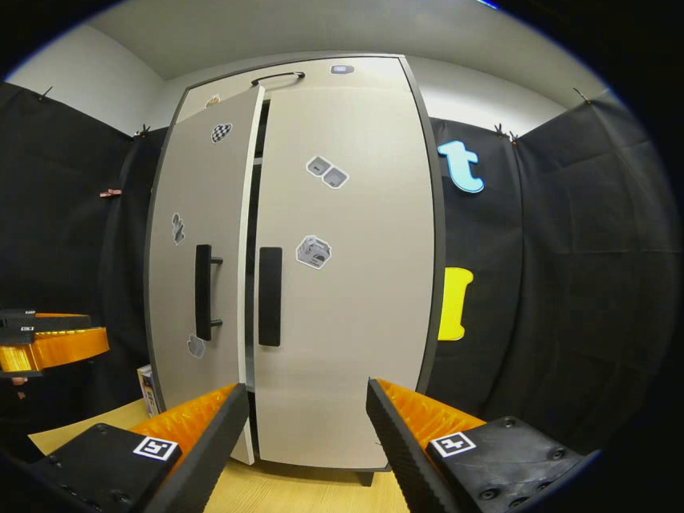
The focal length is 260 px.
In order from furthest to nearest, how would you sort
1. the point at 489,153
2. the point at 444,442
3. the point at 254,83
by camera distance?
the point at 489,153 > the point at 254,83 > the point at 444,442

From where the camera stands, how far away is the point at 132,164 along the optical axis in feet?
2.493

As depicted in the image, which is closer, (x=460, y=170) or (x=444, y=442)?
(x=444, y=442)

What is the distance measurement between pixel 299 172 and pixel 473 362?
99.6 cm

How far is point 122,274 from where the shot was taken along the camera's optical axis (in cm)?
73.7

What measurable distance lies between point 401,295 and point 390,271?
0.121 feet

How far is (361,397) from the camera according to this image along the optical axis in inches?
12.12

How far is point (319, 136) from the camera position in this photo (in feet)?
1.122

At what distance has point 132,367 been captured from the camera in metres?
0.687

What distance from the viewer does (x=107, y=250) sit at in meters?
0.696

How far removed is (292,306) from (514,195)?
1.055 m

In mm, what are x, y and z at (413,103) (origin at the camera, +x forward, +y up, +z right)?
(346, 290, 132)

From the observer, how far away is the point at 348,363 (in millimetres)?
313

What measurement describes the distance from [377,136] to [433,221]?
0.523 ft

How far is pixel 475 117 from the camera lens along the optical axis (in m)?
0.955

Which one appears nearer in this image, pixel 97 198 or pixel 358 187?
pixel 358 187

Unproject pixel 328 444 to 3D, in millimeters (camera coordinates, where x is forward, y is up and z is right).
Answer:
(301, -332, -6)

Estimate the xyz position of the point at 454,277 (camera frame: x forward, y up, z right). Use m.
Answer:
(0.887, -0.081, 0.422)

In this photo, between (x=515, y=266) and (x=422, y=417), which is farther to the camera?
(x=515, y=266)

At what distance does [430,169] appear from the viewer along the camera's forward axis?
1.094ft

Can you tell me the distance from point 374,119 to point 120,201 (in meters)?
1.049

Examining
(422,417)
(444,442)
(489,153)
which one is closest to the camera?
(444,442)

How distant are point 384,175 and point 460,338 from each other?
0.818 metres
